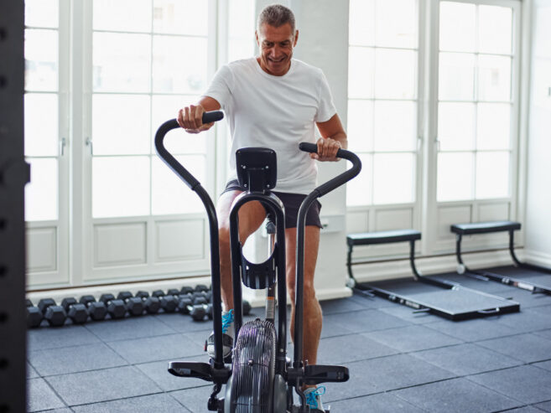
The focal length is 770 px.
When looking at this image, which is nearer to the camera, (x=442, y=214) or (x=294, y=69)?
(x=294, y=69)

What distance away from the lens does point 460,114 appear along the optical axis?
250 inches

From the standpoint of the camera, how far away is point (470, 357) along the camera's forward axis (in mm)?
4001

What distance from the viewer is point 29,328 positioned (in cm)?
441

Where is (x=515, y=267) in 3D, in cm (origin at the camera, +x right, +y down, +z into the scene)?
(205, 52, 653)

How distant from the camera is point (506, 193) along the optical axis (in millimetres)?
6712

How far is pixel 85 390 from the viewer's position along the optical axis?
3377mm

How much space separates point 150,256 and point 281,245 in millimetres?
2823

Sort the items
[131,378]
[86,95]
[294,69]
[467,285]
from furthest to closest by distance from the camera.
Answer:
1. [467,285]
2. [86,95]
3. [131,378]
4. [294,69]

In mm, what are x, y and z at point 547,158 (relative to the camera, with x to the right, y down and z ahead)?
(2258, -397, 6361)

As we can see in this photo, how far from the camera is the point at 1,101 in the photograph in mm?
523

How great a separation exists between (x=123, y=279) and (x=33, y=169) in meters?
0.93

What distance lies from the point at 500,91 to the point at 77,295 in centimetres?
390

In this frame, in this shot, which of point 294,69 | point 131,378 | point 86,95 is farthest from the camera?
point 86,95

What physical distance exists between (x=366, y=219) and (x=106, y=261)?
2.05 metres

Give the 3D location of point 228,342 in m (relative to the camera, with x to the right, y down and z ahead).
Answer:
(-0.17, 0.49, 2.77)

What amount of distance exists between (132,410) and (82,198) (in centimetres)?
208

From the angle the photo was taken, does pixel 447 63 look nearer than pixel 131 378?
No

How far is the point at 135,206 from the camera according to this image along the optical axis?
16.8 feet

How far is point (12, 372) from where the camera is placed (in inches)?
22.0

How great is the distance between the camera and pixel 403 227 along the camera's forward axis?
619cm

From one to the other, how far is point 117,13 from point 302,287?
300cm

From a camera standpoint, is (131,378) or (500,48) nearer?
(131,378)
